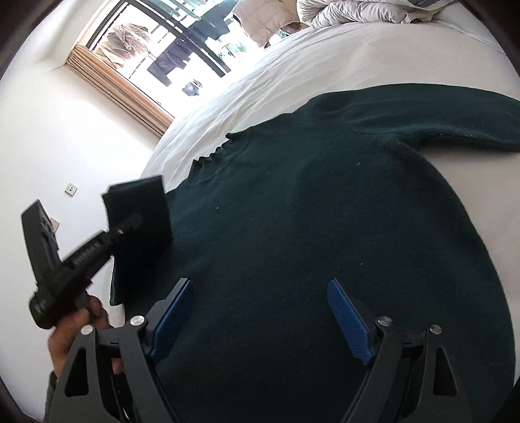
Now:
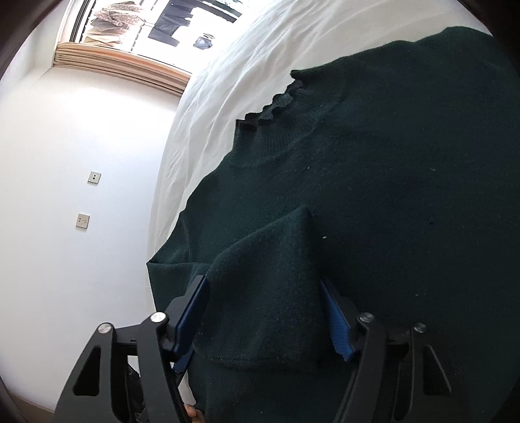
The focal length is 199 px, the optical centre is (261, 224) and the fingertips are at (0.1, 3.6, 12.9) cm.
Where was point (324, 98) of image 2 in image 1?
[237, 148]
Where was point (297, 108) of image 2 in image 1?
[224, 154]
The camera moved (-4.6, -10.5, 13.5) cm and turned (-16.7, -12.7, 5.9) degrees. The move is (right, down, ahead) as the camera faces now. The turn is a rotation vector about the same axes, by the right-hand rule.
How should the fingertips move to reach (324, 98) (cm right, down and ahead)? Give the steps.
In image 1: (237, 148)
Lens distortion: too large to triangulate
Estimated depth ≈ 13.1 cm
Right of the camera ≈ 5.1 cm
Down from the camera ≈ -10.1 cm
Offset = (right, down, depth) - fingertips = (5.1, -10.1, 13.1) - (0.1, 3.6, 12.9) = (5.0, -13.7, 0.2) cm
Between the fingers? no
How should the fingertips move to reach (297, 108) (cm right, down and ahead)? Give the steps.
In image 1: (224, 154)
Lens distortion: too large to triangulate
Estimated depth ≈ 14.9 cm
Right of the camera ≈ 3.1 cm
Down from the camera ≈ -10.0 cm
Offset = (right, down, depth) - fingertips = (3.1, -10.0, 14.9) - (0.1, 3.6, 12.9) = (3.0, -13.6, 2.0) cm
Between the fingers? no
